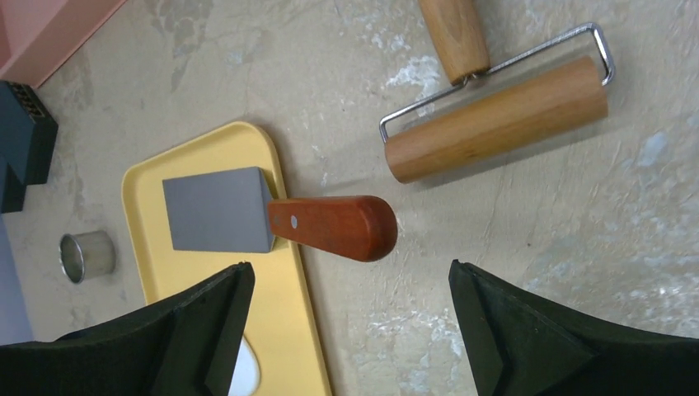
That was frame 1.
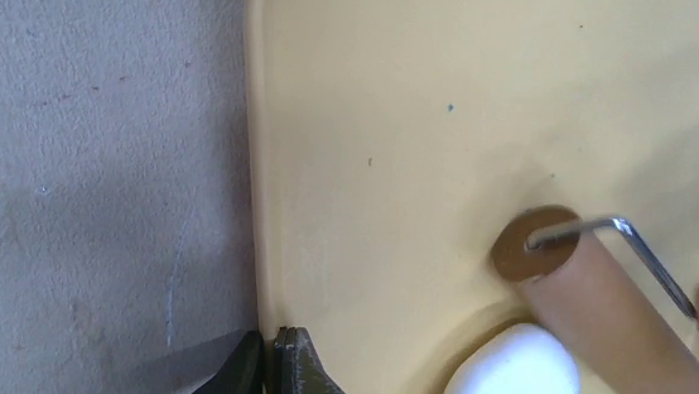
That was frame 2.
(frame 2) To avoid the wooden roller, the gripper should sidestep left.
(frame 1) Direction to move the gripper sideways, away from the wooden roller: left.
